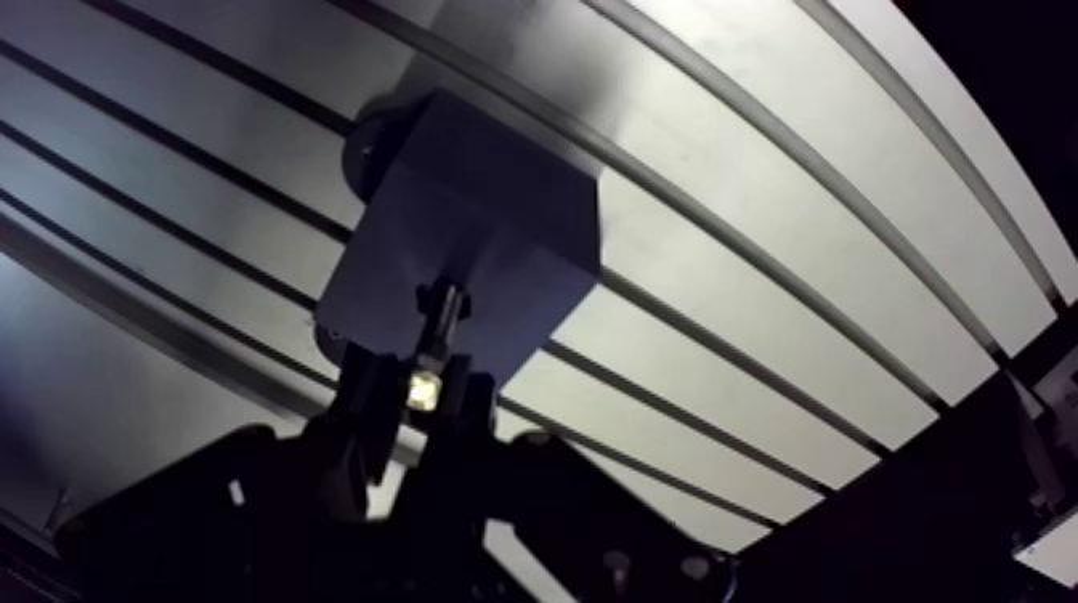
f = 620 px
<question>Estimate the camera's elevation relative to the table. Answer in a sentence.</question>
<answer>It's 9.0 inches up.</answer>
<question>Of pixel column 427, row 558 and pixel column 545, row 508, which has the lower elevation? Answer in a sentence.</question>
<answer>It's pixel column 545, row 508.</answer>
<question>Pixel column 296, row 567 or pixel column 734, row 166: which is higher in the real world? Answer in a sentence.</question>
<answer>It's pixel column 296, row 567.</answer>
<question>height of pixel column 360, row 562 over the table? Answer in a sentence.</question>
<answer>It's 7.4 inches up.</answer>
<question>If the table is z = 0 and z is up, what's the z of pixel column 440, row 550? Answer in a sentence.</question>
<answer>Its height is 7.2 inches.</answer>
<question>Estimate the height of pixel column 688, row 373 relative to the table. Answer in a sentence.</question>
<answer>It's 0.0 inches up.</answer>
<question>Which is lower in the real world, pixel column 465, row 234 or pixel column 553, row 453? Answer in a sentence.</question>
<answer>Pixel column 465, row 234 is lower.</answer>
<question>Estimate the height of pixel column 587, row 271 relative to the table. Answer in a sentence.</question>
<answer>It's 2.7 inches up.</answer>
